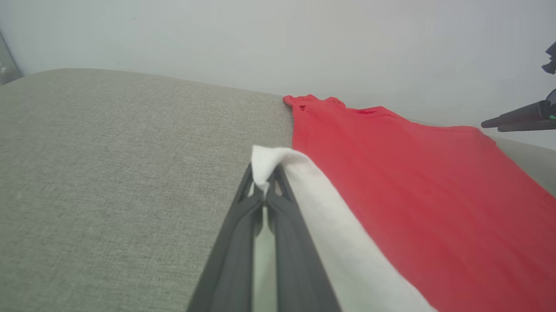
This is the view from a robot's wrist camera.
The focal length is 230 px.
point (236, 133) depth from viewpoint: 26 cm
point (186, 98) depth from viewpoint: 31 cm
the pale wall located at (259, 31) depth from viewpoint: 46 cm
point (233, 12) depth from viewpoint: 44 cm
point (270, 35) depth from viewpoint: 47 cm
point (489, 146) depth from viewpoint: 36 cm
